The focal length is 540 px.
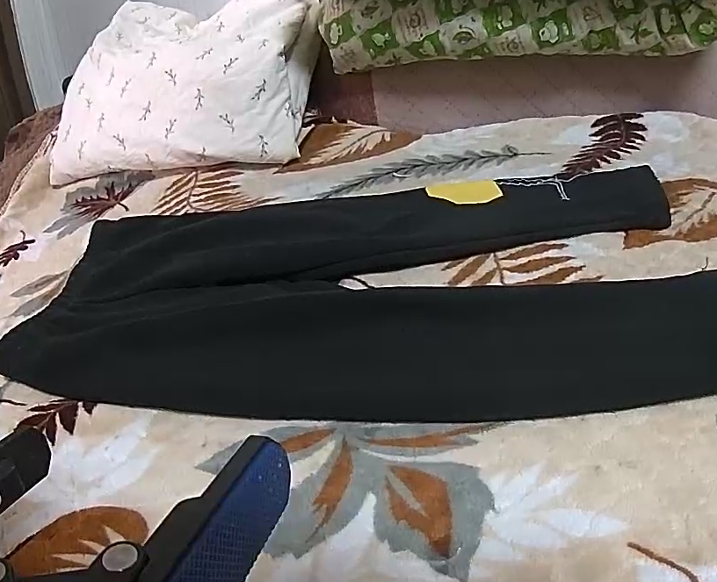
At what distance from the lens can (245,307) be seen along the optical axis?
13.65 inches

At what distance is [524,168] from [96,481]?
45.1 cm

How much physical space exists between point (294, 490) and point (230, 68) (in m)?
0.50

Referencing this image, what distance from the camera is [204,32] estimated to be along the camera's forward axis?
64.1 centimetres

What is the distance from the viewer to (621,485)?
0.703 feet

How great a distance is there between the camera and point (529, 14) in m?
0.49

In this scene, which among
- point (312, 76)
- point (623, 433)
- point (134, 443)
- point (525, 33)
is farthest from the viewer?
point (312, 76)

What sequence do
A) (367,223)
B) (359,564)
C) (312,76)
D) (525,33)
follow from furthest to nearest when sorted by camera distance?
(312,76), (525,33), (367,223), (359,564)

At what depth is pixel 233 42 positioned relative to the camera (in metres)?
0.62

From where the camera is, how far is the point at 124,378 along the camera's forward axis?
331mm

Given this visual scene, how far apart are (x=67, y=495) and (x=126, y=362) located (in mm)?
97

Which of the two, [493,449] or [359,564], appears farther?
[493,449]

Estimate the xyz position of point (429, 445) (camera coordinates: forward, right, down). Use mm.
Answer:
(263, 33, 78)

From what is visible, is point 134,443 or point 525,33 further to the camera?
point 525,33

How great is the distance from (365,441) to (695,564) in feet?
0.56

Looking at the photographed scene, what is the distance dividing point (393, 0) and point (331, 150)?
7.35 inches

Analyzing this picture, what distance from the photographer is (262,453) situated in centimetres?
10.9

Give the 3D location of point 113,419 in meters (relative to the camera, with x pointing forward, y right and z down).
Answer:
(0.319, -0.163, 0.080)

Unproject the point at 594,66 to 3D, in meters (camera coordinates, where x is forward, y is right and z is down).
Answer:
(0.542, 0.259, -0.264)

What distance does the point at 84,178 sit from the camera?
0.67m

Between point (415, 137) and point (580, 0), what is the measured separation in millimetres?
249

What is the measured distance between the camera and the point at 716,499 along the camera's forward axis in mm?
191

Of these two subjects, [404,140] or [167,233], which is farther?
[404,140]
